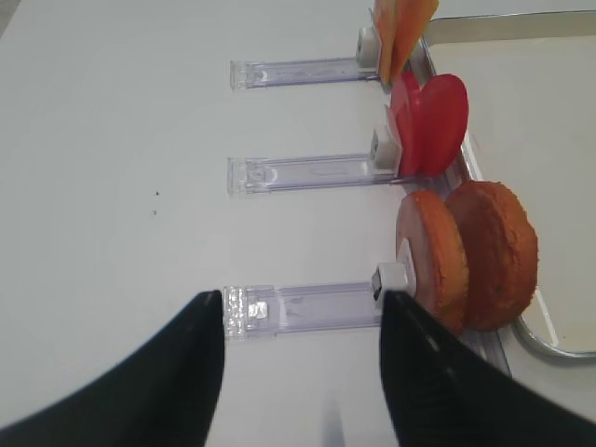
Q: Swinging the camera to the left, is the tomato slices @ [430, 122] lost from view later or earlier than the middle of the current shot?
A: earlier
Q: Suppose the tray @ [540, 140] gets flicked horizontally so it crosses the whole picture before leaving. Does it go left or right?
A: left
